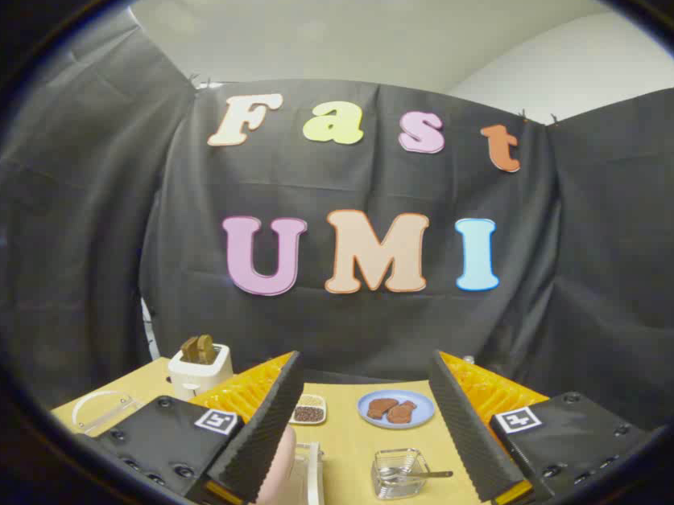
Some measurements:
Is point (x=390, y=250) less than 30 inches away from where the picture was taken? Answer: no
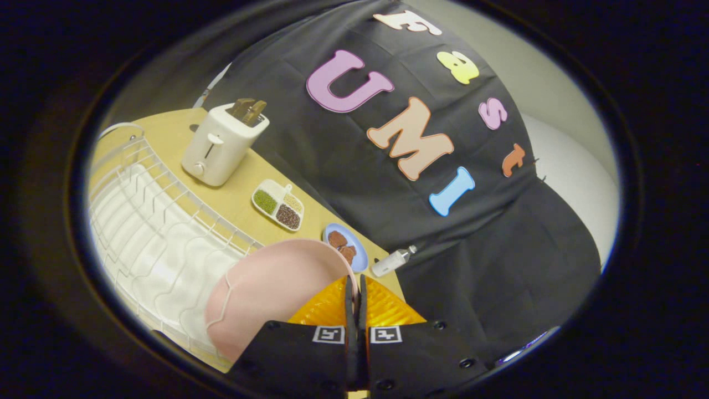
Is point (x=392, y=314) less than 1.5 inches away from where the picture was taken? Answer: no
